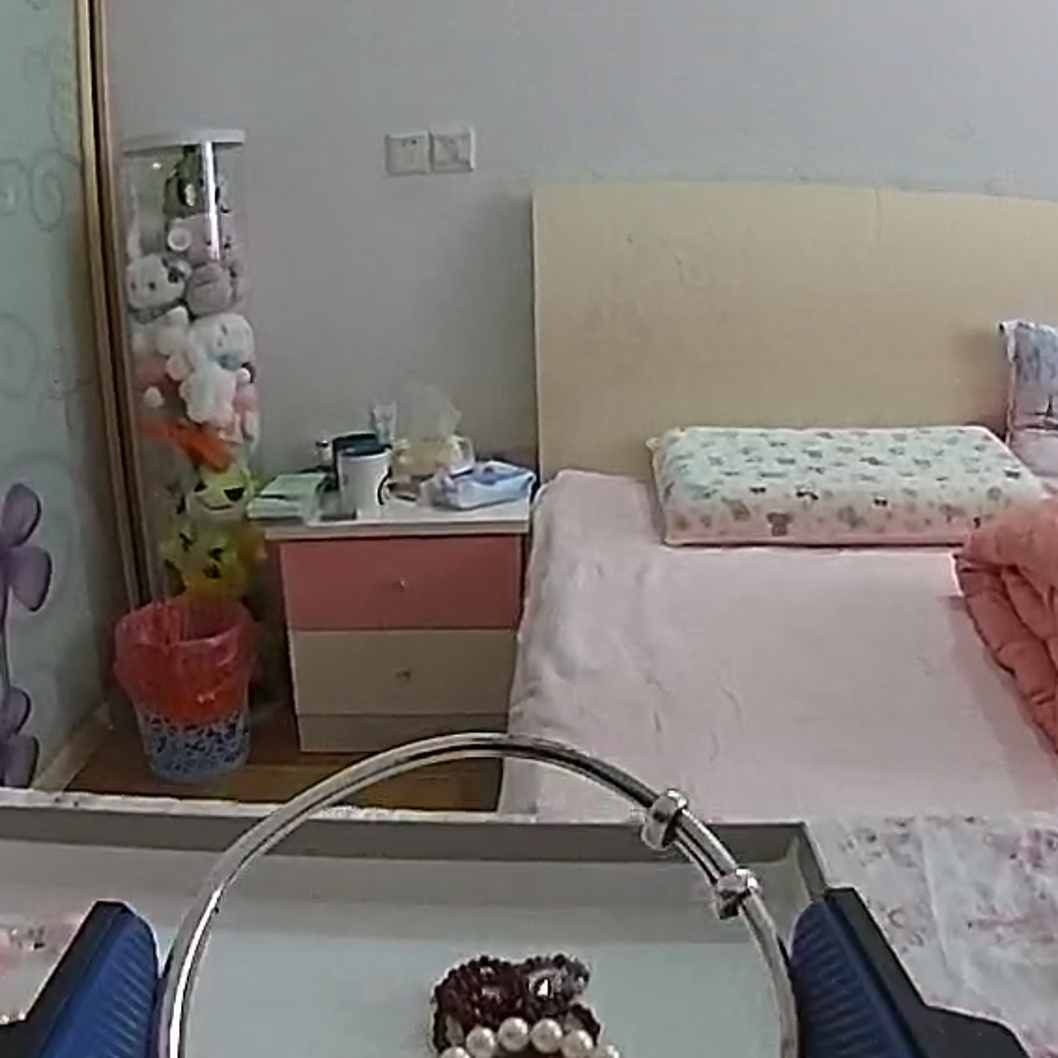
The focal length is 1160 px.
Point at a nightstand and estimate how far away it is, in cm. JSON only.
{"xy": [402, 608], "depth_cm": 208.0}
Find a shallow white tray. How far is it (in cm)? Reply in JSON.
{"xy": [329, 944], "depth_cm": 38.5}
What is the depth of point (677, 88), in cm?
208.2
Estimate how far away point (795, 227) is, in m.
2.081
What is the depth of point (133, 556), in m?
2.464
